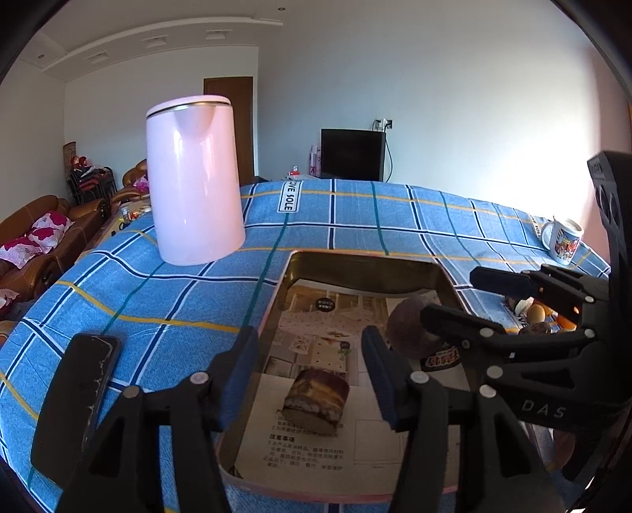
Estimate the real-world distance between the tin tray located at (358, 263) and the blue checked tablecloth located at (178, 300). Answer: Best guess: 19 centimeters.
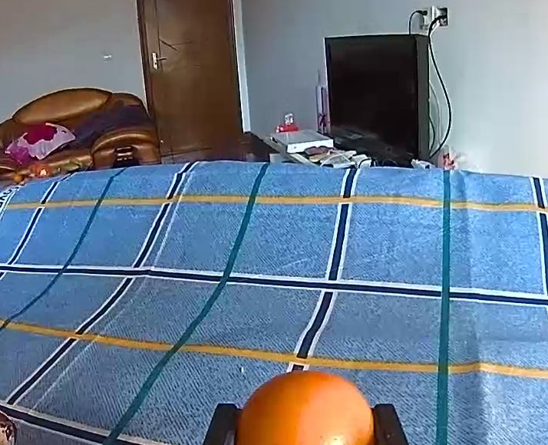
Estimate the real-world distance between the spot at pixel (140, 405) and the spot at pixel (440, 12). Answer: Best guess: 166 centimeters.
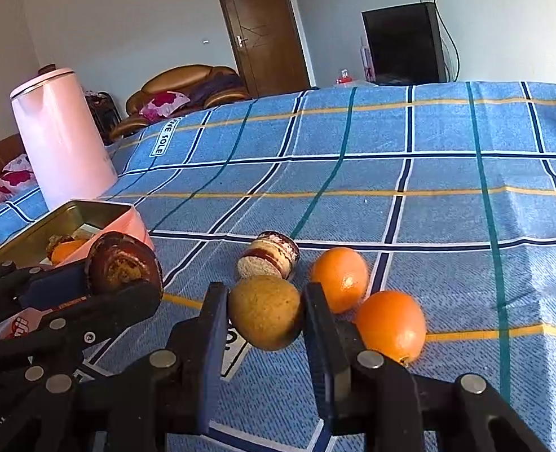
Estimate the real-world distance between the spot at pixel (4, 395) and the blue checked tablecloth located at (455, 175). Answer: Best guess: 35 centimeters.
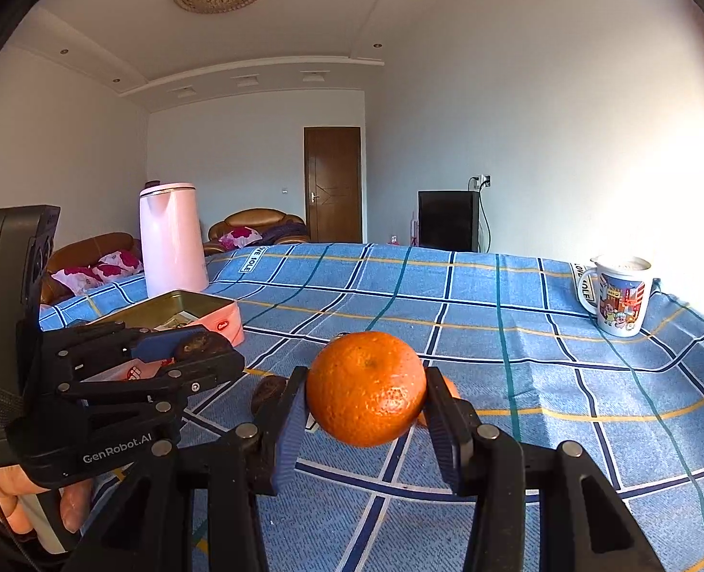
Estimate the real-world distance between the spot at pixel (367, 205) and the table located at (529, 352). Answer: Best guess: 444 centimeters.
